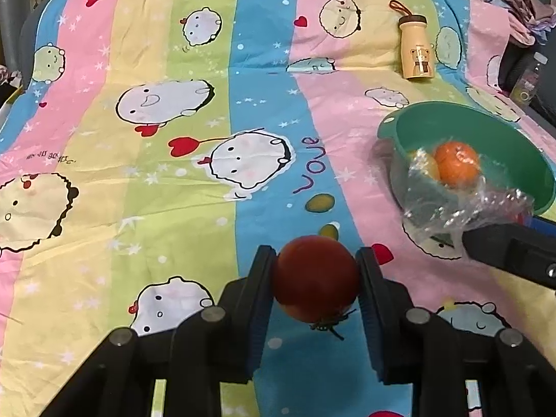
### How far are the yellow bottle at (x=414, y=55) and the bare red tomato at (x=316, y=275) from each other? No need to be exact.
approximately 59 cm

### open gripper how much for the bare red tomato at (x=316, y=275)? No need to be exact.
approximately 3 cm

### Depth to the striped cartoon bedspread at (x=155, y=201), please. No need to be exact.
approximately 30 cm

